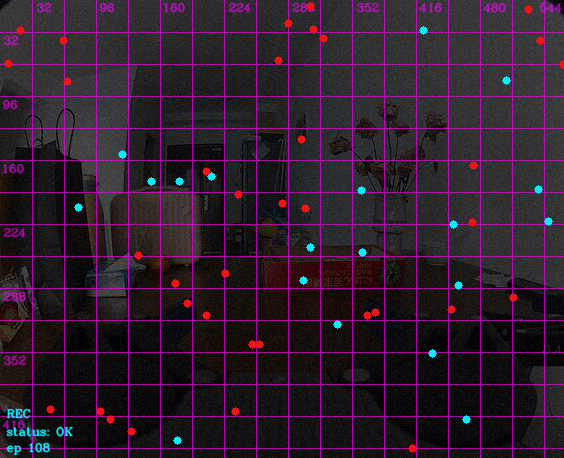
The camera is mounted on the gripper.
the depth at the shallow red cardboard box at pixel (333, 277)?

55.9 cm.

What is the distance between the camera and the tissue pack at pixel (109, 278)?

47.6 cm.

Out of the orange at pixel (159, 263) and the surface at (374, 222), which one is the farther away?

The surface at (374, 222).

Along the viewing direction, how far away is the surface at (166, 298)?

50.7 cm.

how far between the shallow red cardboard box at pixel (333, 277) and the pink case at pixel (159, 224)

53.5 cm.

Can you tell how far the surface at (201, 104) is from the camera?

402.5 cm.

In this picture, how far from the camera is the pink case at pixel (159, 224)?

74.5 cm.

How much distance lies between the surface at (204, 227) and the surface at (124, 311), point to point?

476.2 cm.

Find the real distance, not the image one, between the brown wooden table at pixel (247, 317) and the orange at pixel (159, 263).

38.2 cm.

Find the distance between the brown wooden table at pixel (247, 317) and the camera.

43.4 cm.

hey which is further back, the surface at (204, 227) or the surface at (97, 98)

The surface at (204, 227).

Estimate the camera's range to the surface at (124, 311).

41.5 cm.

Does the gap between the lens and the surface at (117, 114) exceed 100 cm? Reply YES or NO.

YES.

